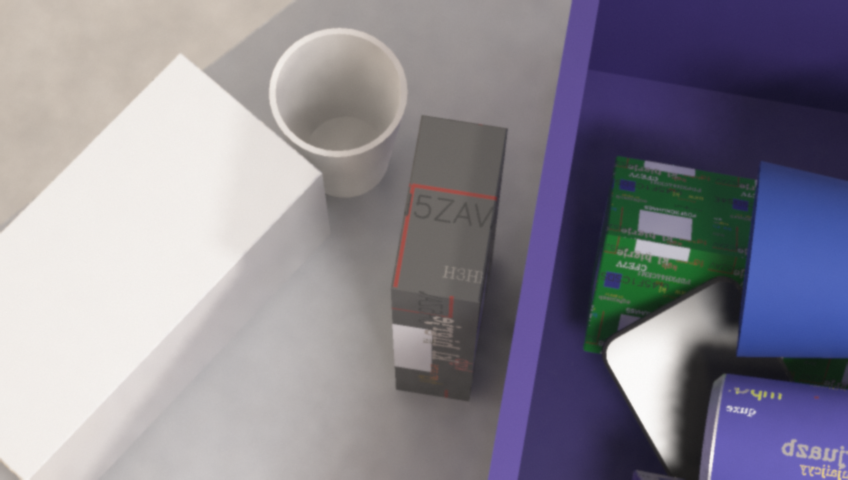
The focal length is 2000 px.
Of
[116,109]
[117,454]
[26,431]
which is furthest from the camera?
[116,109]

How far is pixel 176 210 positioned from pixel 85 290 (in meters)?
0.058

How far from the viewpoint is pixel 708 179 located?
39.44 inches

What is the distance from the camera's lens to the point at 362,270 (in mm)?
1057

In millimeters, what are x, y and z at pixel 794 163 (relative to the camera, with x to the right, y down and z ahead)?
(198, -41, 1070)

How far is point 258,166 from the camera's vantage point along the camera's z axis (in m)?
0.969

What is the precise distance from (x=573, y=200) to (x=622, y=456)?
0.139 meters

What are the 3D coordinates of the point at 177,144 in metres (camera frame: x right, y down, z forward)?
(-0.120, -0.046, 0.972)

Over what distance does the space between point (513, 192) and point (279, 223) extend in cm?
15.6

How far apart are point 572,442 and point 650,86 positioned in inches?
7.91

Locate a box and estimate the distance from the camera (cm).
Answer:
(445,255), 85.9 cm

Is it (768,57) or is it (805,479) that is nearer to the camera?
(805,479)

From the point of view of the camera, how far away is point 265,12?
1.940m

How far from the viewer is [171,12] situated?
1.940 metres

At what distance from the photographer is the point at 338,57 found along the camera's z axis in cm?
101.9

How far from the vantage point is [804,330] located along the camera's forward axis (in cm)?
87.3

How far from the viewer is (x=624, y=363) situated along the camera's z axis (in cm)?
95.4
